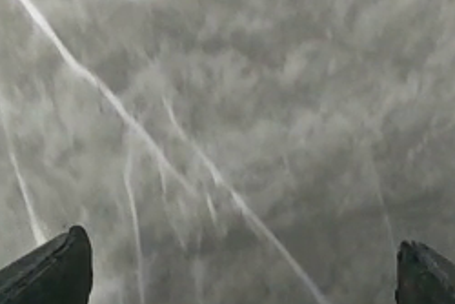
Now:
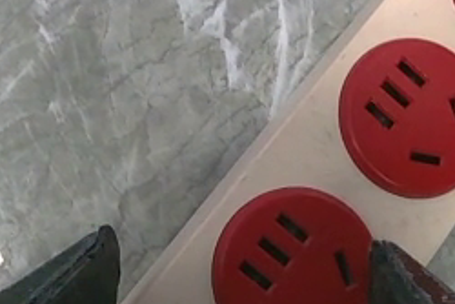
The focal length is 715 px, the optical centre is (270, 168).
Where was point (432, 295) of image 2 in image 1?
on the gripper
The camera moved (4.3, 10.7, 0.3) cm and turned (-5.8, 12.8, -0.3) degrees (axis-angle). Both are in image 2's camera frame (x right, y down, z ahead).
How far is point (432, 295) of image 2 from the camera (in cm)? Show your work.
In image 1: it moves with the camera, so can't triangulate
Estimated depth ≈ 10.9 cm
